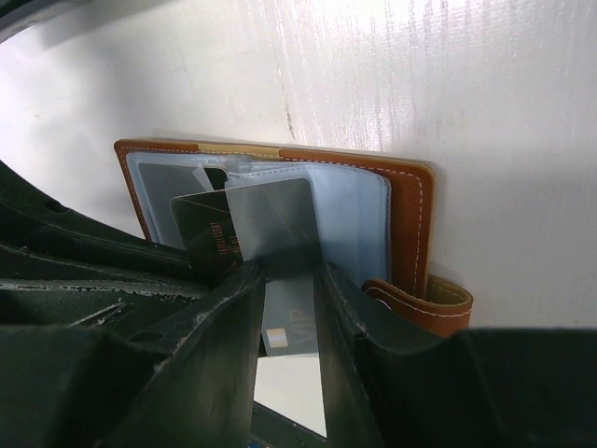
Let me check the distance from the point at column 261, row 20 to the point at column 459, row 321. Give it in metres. 0.117 m
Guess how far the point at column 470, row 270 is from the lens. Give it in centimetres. 11.7 cm
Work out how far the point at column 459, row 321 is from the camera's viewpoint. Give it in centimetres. 11.5 cm
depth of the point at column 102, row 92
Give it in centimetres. 19.3 cm
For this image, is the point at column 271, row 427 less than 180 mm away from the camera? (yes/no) no
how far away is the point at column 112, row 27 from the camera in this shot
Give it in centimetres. 16.5 cm
